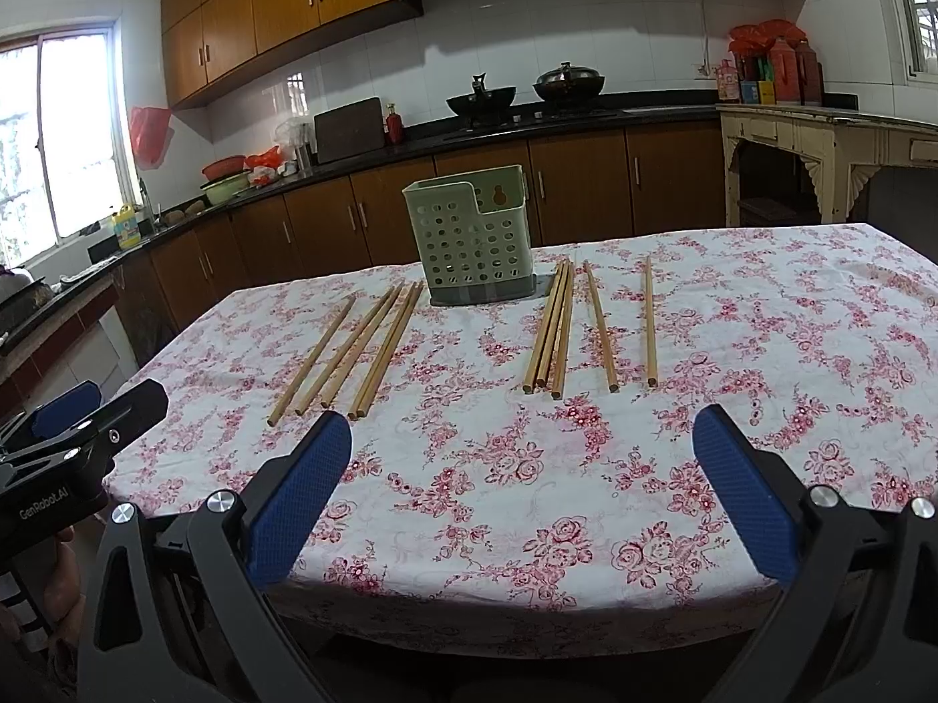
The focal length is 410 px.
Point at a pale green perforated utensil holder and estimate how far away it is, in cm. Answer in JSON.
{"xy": [470, 219], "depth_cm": 43.6}
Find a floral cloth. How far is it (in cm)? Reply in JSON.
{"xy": [496, 521], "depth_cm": 21.3}
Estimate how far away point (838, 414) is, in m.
0.227
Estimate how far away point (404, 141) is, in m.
2.019
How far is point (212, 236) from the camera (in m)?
1.547
